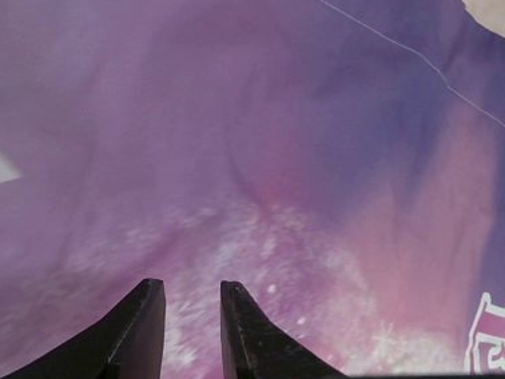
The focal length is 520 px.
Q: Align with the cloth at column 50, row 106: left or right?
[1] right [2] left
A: [2]
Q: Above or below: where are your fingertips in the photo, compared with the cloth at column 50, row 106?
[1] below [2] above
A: [1]
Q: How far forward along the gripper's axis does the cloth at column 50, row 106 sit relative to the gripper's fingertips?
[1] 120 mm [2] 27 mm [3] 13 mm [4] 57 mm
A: [4]
